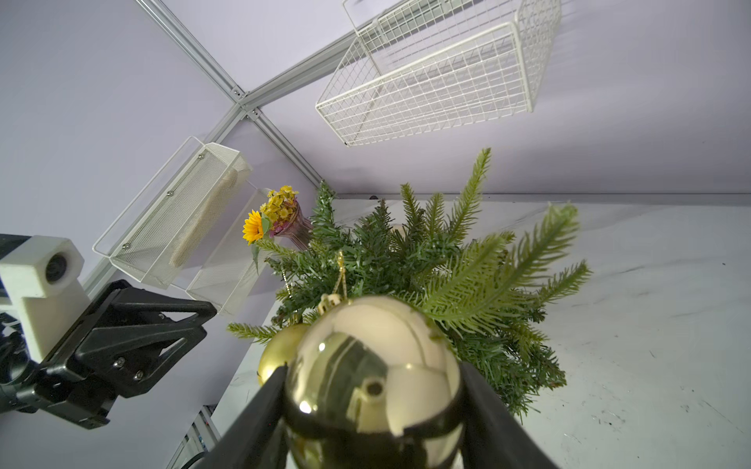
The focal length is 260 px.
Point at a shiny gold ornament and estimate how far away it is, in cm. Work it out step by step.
Pixel: (366, 373)
Edge pixels: (285, 383), (460, 381)
Size in the image = √((460 - 285)² + (383 - 381)²) = 175 px
Real size ≈ 5.0 cm
Distance = focal length · real size / size in the image = 260 · 5.0 / 175 = 7.4 cm
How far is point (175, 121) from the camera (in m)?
0.656
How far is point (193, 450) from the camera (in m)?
0.691
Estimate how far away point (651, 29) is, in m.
0.298
